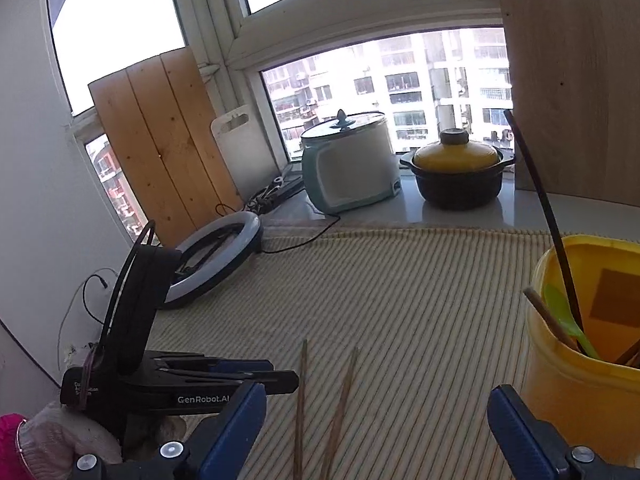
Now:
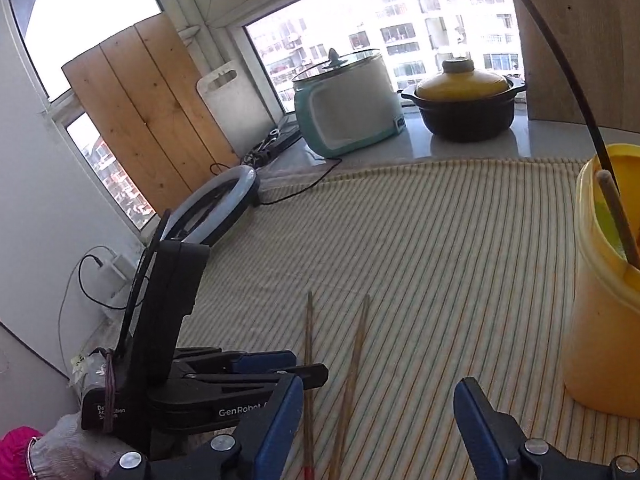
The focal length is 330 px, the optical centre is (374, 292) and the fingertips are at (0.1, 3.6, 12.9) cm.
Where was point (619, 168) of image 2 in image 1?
[575, 255]
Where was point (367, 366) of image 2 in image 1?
[352, 408]
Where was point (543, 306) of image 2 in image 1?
[508, 365]
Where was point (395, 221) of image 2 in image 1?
[385, 282]
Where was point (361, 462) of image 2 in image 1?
out of view
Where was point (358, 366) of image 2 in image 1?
[345, 407]
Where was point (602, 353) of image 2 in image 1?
[546, 405]
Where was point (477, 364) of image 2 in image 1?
[447, 411]
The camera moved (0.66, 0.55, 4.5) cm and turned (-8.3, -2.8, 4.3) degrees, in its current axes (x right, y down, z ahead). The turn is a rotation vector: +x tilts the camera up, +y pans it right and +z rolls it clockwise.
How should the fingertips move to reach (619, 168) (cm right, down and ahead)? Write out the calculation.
In image 1: (575, 255)
Lens distortion: too large to triangulate
Estimated depth ~ 13.7 cm
Right of the camera ~ 13.8 cm
Down from the camera ~ -7.0 cm
From the fingertips = (right, down, depth) - fingertips = (13.8, -7.0, 13.7) - (0.1, 3.6, 12.9) = (13.7, -10.6, 0.8) cm
Between the fingers? no
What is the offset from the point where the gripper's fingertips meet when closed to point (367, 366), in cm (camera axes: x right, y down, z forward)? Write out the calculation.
In image 1: (352, 408)
Lens distortion: small
Without the rotation = (352, 408) rotated by (8.3, 2.8, -4.3) degrees = (375, 357)
Disparity in y = 357 - 366 = -9 px, too small to triangulate
Estimated depth ~ 25.9 cm
Right of the camera = (x - centre x) * depth / focal length = (367 - 374) * 25.9 / 330 = -0.5 cm
Down from the camera = (y - centre y) * depth / focal length = (366 - 292) * 25.9 / 330 = 5.8 cm
From the fingertips = (right, down, depth) - fingertips = (-0.5, 5.8, 25.9) - (0.1, 3.6, 12.9) = (-0.6, 2.2, 13.0) cm
Between the fingers? no
